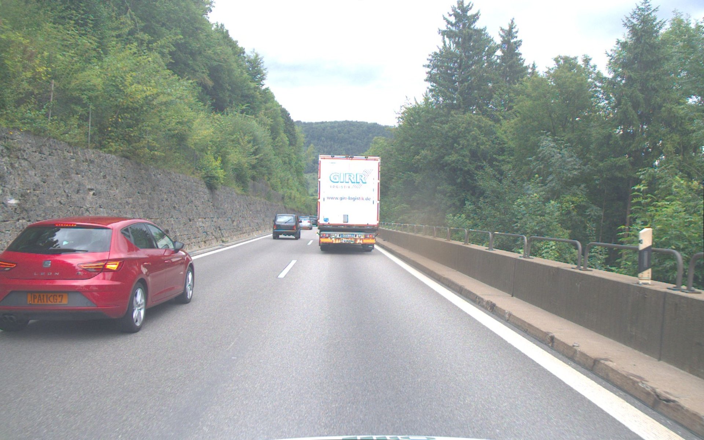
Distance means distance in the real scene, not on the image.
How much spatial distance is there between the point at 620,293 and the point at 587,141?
85.3 feet

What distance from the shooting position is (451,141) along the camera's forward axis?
168 ft

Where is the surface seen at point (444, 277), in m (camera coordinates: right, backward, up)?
(2.12, -14.41, -1.42)

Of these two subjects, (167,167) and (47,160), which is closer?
(47,160)

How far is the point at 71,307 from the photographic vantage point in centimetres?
607

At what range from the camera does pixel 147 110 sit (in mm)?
23038

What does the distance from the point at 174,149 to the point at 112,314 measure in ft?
65.2

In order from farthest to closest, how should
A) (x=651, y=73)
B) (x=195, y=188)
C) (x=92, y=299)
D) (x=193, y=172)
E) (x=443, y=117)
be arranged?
1. (x=443, y=117)
2. (x=193, y=172)
3. (x=195, y=188)
4. (x=651, y=73)
5. (x=92, y=299)

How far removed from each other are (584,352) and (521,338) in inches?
48.0

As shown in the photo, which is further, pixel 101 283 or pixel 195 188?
pixel 195 188

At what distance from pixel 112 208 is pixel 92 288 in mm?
11398

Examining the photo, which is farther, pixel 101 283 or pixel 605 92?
pixel 605 92

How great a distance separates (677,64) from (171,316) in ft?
45.6

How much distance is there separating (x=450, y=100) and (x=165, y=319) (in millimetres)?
47952

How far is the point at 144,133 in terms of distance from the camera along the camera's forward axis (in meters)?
21.5

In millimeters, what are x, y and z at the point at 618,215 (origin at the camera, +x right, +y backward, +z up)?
(11651, -26497, 66)

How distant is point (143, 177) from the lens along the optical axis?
2040 cm

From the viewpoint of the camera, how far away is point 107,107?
18294mm

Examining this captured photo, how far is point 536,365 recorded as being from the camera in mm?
6197

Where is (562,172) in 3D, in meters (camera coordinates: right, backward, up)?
(9.01, -26.04, 1.85)

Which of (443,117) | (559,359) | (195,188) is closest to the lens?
(559,359)

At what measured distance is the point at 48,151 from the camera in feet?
44.9

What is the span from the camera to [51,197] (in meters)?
13.3
